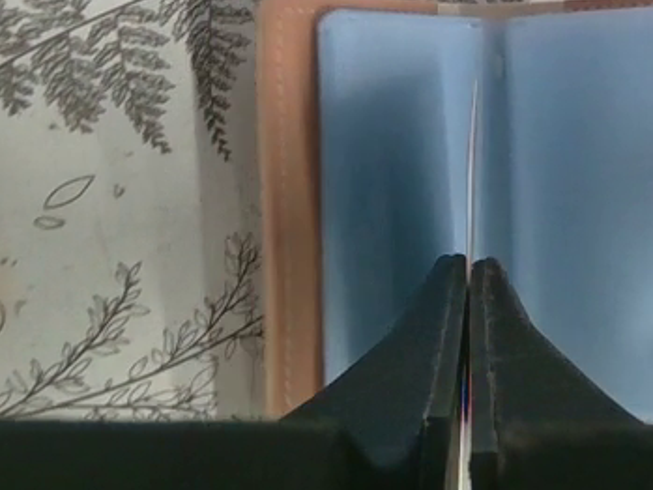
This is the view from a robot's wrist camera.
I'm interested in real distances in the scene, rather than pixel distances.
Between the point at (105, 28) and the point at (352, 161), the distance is 2in.
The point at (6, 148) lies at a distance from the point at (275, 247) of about 2in.
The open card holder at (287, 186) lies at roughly 6in from the camera.
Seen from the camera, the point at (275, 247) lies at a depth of 6in.
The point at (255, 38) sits 7in from the camera.
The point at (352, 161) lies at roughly 6in from the camera.
